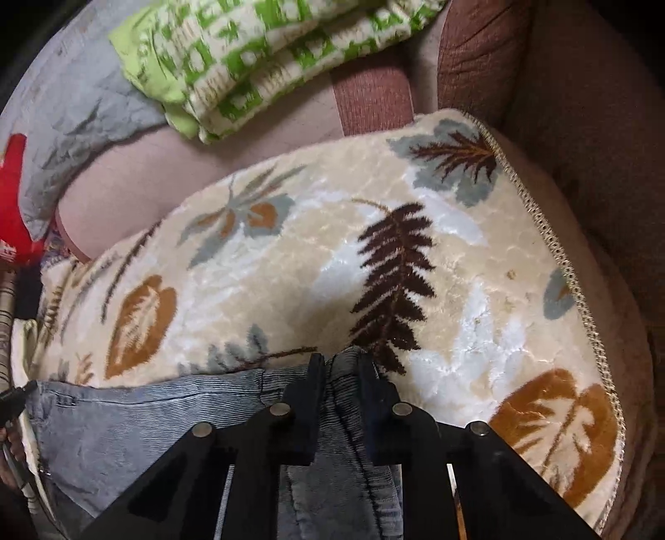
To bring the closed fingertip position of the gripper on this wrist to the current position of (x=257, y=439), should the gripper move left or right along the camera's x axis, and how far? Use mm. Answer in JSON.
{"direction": "left", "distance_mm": 25}

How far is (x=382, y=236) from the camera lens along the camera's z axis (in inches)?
7.84

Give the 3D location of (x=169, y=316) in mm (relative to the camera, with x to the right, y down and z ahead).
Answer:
(-170, 24, 220)

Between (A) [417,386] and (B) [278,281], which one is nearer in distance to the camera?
(A) [417,386]

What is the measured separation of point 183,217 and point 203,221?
0.191 feet

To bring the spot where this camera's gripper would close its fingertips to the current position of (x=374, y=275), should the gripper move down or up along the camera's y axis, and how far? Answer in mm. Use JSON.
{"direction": "up", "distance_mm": 49}

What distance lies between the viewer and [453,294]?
6.38 inches

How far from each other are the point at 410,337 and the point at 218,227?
0.23m

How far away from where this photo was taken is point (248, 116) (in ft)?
0.73

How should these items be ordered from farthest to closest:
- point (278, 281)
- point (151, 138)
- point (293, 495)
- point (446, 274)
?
1. point (151, 138)
2. point (278, 281)
3. point (446, 274)
4. point (293, 495)

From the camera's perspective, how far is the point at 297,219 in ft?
0.76

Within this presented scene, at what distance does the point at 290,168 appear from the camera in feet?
0.91

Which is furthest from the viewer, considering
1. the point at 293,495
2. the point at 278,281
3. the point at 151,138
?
the point at 151,138

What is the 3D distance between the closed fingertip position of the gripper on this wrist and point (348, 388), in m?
0.02

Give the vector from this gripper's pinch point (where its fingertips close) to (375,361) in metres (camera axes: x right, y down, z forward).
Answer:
(0.024, 0.008, 0.031)

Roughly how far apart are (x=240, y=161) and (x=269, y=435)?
34.1cm

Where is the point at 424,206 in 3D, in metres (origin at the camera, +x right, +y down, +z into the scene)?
(0.074, -0.073, 0.199)

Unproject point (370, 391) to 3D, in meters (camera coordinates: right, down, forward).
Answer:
(0.013, 0.038, 0.092)

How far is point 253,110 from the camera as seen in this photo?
8.54 inches

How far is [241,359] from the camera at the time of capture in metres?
0.18

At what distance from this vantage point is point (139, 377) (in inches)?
7.73

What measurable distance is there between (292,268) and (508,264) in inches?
6.75

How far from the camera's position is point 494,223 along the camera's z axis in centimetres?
18.0

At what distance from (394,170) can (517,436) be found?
0.25m

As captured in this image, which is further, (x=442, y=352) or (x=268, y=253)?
(x=268, y=253)

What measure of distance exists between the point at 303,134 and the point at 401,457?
33.7cm
